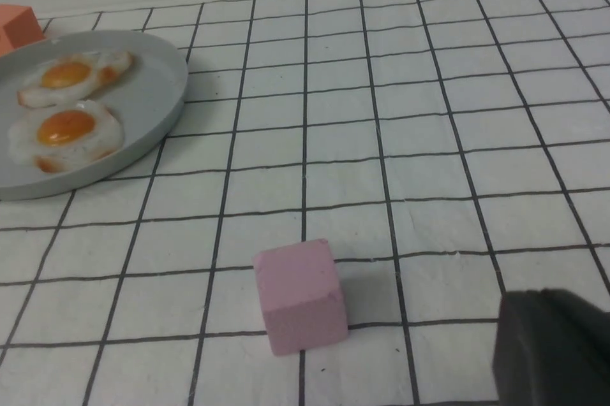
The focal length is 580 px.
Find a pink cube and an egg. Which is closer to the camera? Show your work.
Pink cube: at (297, 277), depth ≈ 24.6 cm
Egg: at (64, 135), depth ≈ 38.8 cm
Comparison: 24.6 < 38.8
Closer: pink cube
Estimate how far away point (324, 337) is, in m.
0.256
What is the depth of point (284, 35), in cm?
47.9
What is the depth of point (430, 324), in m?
0.264
